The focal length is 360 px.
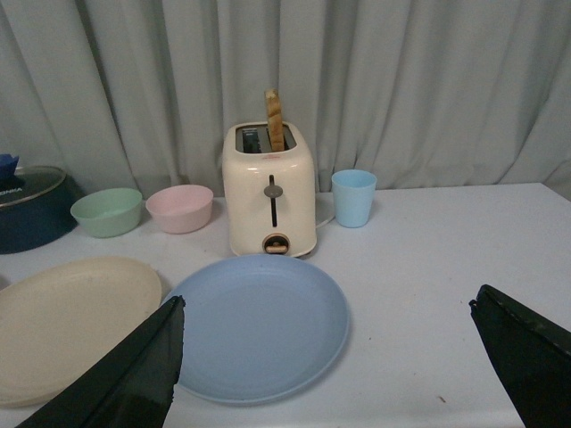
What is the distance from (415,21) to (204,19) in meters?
0.33

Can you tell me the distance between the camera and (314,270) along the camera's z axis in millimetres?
488

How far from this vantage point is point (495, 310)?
88 mm

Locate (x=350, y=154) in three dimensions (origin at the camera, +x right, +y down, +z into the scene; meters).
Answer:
(0.122, -0.122, 0.678)

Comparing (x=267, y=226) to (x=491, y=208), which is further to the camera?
(x=491, y=208)

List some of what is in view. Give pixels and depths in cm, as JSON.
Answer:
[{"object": "blue plate", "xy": [259, 325], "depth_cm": 43.2}]

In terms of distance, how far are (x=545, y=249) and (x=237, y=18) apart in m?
0.60

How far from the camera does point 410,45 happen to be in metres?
0.58

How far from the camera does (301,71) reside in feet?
1.90

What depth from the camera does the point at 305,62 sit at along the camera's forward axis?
1.874 ft

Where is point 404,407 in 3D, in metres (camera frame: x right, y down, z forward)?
(0.114, 0.181, 0.338)

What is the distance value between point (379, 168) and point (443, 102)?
162 mm

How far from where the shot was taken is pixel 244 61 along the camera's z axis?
577 millimetres

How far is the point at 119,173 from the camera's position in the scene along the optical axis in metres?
0.68

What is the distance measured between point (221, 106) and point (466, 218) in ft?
1.57

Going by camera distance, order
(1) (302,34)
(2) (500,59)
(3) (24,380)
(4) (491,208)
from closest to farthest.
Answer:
(3) (24,380) < (1) (302,34) < (2) (500,59) < (4) (491,208)

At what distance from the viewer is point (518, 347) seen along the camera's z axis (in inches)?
3.21

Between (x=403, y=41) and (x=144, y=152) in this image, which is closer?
(x=403, y=41)
